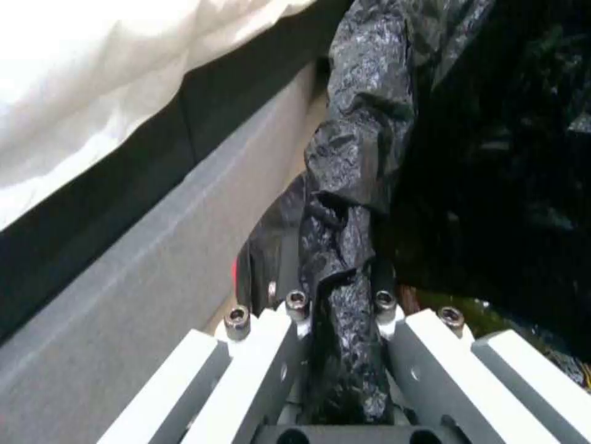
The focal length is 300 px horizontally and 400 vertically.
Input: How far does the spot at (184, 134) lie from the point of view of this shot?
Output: Maybe 42.9 centimeters.
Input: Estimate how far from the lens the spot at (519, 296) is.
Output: Roughly 20.3 centimeters from the viewpoint.
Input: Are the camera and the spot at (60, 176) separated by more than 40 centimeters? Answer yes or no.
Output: no
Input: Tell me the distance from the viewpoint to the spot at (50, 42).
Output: 21.3 centimeters from the camera.
